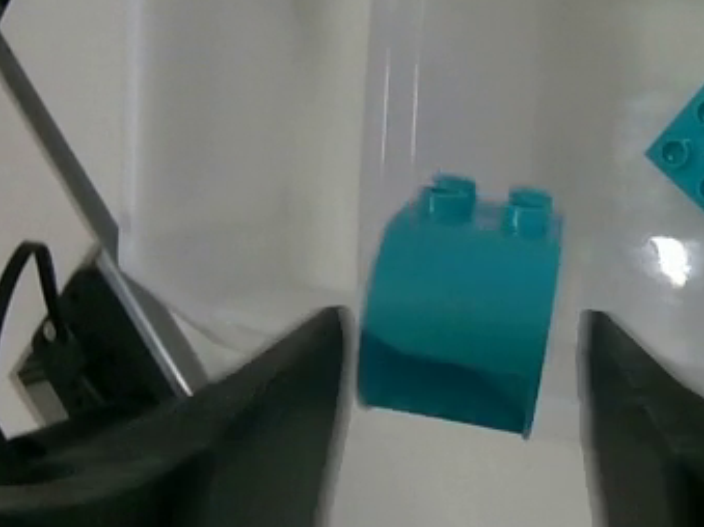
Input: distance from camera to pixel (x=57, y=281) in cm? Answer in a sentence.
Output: The depth is 47.4 centimeters.
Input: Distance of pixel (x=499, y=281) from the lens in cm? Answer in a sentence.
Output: It's 13.4 centimeters away.
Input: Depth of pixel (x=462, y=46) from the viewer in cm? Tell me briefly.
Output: Estimated at 23.5 centimeters.
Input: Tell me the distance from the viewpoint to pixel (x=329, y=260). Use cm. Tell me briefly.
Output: Somewhere near 34.8 centimeters.
